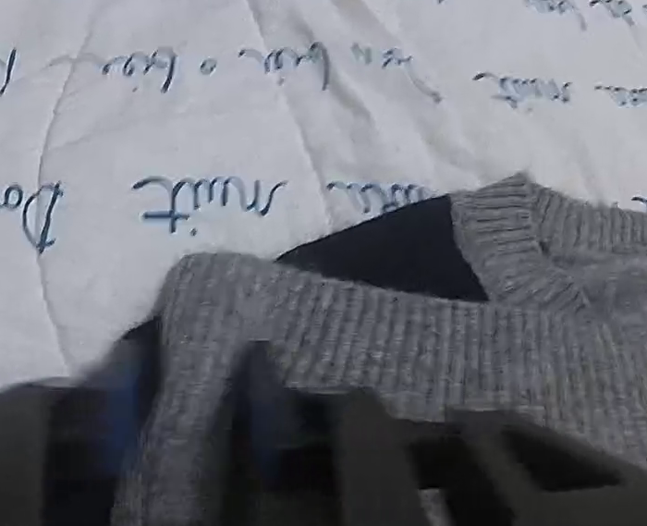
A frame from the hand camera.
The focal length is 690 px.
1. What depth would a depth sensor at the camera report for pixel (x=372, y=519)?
7.0 centimetres
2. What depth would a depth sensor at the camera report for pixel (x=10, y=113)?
21.5 centimetres
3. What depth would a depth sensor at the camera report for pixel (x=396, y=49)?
26.5 centimetres
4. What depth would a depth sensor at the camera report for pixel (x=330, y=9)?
27.5 centimetres
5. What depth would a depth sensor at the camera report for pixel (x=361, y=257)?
19.5 centimetres
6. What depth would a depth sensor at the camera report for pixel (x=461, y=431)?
9.2 centimetres
